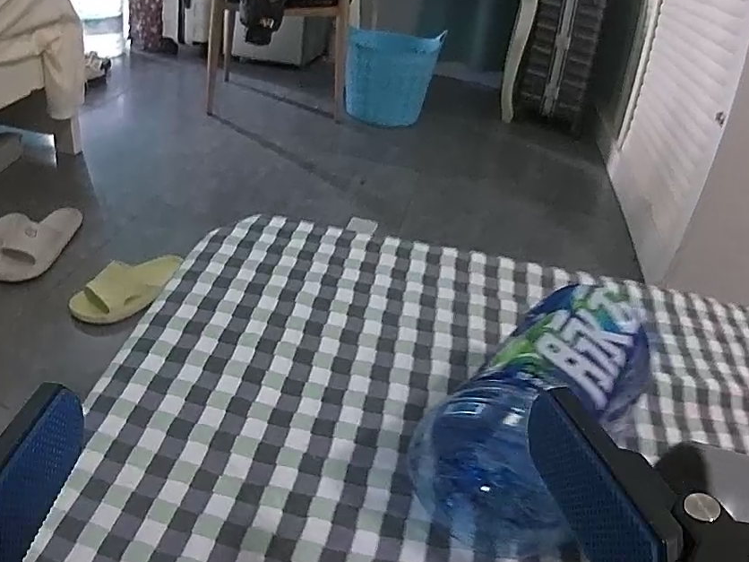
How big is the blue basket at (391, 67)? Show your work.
Real span ≈ 29.6 cm
Opposite edges: (346, 76), (429, 80)
Span in pixels = √((429 − 346)² + (80 − 76)²) = 83 px
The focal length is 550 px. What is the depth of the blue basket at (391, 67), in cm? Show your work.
Distance from the camera = focal length × real span ÷ span in pixels = 550 × 29.6 ÷ 83 = 196.1 cm
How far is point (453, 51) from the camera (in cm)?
244.3
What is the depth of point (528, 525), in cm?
16.7
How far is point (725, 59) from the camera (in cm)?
89.5
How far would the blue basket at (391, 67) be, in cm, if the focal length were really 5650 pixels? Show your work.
Distance from the camera = focal length × real span ÷ span in pixels = 5650 × 29.6 ÷ 83 = 2014.9 cm
